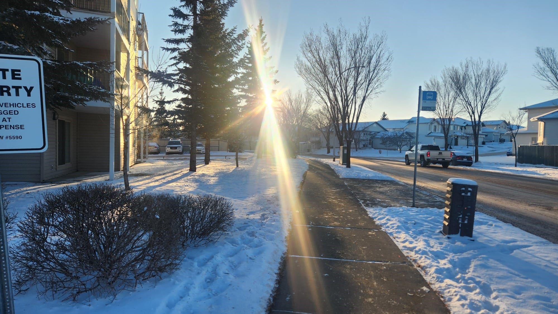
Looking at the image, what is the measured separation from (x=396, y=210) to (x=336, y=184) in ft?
17.2

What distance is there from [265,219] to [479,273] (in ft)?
12.4

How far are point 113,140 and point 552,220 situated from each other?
13.8m

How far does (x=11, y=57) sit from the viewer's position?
238 cm

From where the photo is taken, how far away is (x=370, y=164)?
89.5 ft

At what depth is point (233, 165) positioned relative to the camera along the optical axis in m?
20.0

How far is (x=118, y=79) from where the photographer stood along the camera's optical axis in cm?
1037

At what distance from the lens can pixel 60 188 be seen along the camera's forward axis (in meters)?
9.67

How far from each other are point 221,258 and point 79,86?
326 inches

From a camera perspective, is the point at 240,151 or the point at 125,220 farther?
the point at 240,151

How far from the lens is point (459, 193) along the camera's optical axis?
18.1 ft

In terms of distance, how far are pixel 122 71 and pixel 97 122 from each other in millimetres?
3003

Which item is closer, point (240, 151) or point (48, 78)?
point (48, 78)

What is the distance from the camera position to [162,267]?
3.54m

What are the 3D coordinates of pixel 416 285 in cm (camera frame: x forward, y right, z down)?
(394, 169, 157)

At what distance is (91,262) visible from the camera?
3.15 meters

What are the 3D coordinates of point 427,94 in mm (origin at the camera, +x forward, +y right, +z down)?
(7750, 3590, -1520)

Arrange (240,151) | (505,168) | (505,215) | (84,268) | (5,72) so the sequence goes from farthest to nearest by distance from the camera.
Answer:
(240,151), (505,168), (505,215), (84,268), (5,72)

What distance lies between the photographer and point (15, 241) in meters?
4.62

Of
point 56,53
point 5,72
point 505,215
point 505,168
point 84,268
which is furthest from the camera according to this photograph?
point 505,168

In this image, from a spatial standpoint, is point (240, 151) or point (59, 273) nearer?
point (59, 273)

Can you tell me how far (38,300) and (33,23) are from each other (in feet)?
25.7

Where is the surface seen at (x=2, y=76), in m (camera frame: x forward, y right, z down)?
(2.34, -2.02, -0.59)
